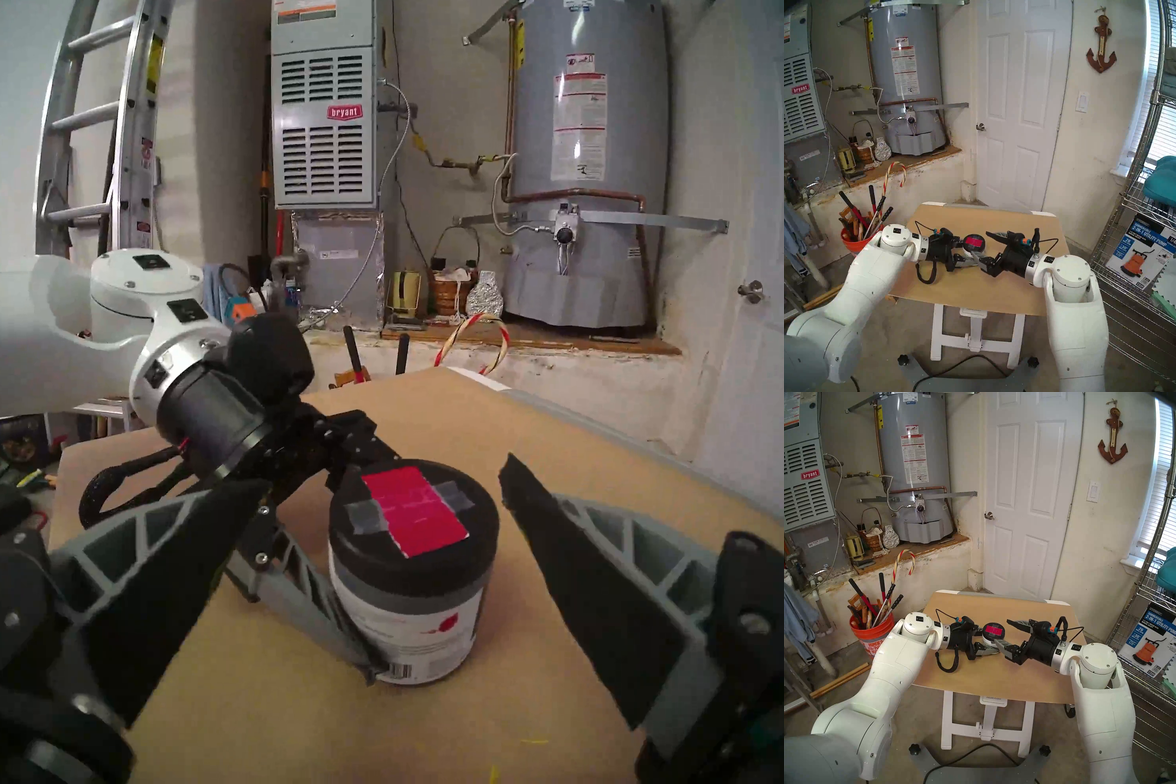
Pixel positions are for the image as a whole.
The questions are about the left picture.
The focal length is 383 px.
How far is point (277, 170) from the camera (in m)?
1.26
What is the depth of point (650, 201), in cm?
128.1
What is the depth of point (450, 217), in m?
1.86
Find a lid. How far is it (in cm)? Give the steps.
Position in the image: (412, 515)
Endpoints: (330, 519), (497, 537)
Size in pixels = sqrt((497 - 330)^2 + (537 - 519)^2) = 168 px
True size: about 6.7 cm
Distance from the camera = focal length * true size / size in pixels = 383 * 6.7 / 168 = 15.3 cm
